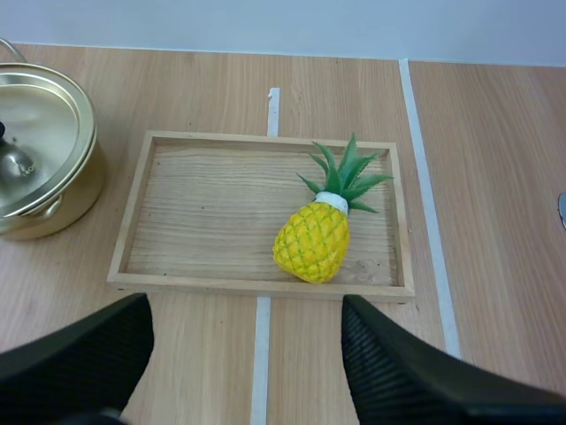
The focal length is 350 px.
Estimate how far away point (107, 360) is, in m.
0.089
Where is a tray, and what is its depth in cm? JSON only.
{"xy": [257, 285], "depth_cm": 29.6}
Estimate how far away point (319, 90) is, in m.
0.418
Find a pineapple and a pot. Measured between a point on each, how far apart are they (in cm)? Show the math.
Pineapple: pixel (311, 242), depth ~ 26.5 cm
Pot: pixel (40, 150), depth ~ 28.7 cm
Gap in the image plane ~ 23.8 cm
Depth gap = 28.7 - 26.5 = 2.2 cm
Distance = sqrt(gap in the image plane**2 + depth gap**2) = sqrt(23.8**2 + 2.2**2) = 23.9 cm
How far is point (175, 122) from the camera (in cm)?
39.3
